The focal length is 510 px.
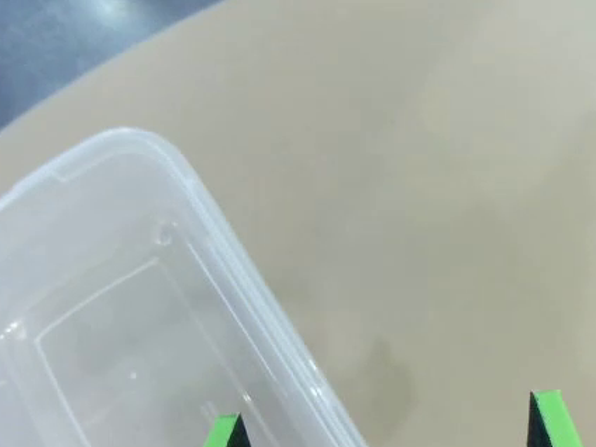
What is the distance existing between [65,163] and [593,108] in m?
0.404

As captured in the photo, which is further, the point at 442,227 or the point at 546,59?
the point at 546,59

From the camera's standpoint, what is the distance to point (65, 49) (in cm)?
145.6

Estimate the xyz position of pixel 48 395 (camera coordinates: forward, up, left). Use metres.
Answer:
(0.321, -0.118, 0.181)

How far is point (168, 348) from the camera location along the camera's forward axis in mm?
331

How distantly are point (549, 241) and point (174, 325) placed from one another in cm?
28.1

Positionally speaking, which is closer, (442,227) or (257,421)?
(257,421)

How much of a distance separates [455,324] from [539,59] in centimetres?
24.1

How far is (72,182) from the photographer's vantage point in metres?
0.268

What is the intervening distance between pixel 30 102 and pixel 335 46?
4.462 ft

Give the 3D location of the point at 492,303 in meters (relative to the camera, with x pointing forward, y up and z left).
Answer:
(0.343, -0.056, -0.140)

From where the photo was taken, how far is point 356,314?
1.120 ft

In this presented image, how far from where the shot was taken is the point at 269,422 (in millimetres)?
321

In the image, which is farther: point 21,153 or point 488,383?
point 21,153

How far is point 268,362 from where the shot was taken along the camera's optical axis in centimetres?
33.0

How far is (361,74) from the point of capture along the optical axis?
0.381m

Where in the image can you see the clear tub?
[241, 268]

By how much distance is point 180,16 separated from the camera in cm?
148.7
